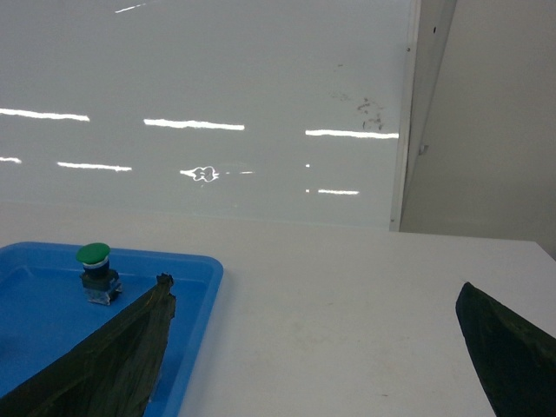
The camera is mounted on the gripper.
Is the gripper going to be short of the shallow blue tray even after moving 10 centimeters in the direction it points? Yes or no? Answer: Yes.
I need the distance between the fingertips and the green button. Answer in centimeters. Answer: About 39.3 centimeters.
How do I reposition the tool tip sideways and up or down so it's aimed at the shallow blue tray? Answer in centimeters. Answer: Shift 29.6 centimeters left and 25.1 centimeters down.
